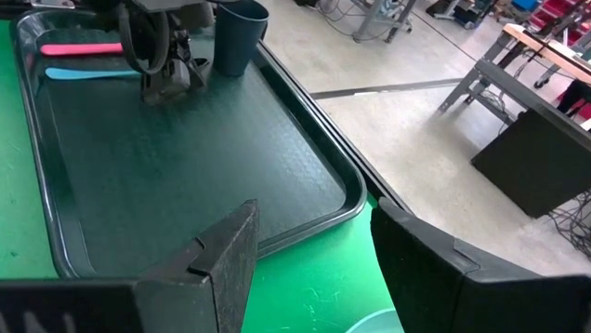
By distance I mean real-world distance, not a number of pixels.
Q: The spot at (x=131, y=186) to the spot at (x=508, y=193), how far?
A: 2.63 meters.
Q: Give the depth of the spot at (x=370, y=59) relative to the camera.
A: 3.12 meters.
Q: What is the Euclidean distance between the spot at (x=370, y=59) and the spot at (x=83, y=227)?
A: 3.23 meters.
